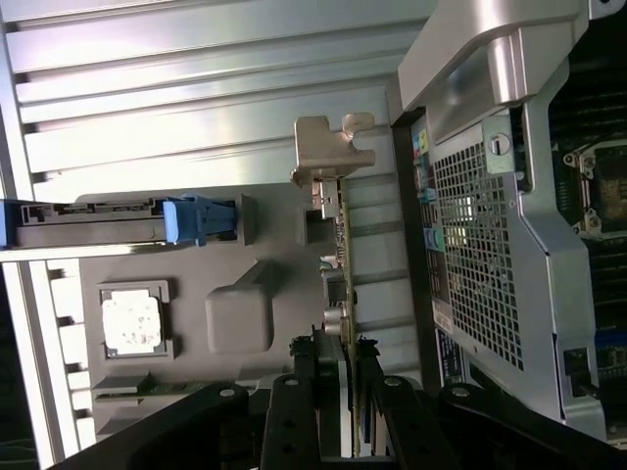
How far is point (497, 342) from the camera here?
203mm

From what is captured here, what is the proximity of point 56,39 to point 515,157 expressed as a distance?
0.350 meters

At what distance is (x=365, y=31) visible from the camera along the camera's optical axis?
0.308 m

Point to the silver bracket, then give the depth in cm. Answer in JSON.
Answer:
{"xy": [329, 152], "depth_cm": 13.7}

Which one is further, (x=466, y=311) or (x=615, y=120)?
(x=615, y=120)

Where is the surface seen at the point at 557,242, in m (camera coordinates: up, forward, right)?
(-0.001, 0.152, 0.098)

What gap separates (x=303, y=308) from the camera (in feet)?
1.032

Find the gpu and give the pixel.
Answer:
(343,258)

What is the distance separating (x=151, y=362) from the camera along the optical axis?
0.312 metres

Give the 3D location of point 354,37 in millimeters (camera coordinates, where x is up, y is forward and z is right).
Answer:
(163, 308, 34)

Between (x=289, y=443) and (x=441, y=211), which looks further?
(x=441, y=211)

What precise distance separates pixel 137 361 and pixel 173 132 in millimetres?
185

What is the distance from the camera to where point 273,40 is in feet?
1.011

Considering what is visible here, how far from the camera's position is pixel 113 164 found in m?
0.313

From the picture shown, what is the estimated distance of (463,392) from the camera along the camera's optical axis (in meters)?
0.103

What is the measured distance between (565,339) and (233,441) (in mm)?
132

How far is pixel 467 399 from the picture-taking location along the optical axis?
99 millimetres

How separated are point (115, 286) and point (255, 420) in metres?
0.243

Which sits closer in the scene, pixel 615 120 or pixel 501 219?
pixel 501 219
